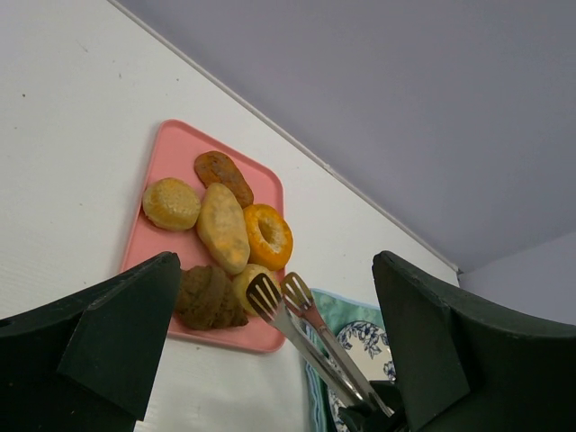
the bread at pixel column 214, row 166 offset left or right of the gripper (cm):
left 9.9
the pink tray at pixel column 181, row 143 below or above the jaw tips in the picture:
above
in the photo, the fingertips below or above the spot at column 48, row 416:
above
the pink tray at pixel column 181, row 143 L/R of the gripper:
left
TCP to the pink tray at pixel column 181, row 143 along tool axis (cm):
32.1
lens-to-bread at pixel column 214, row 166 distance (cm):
49.2
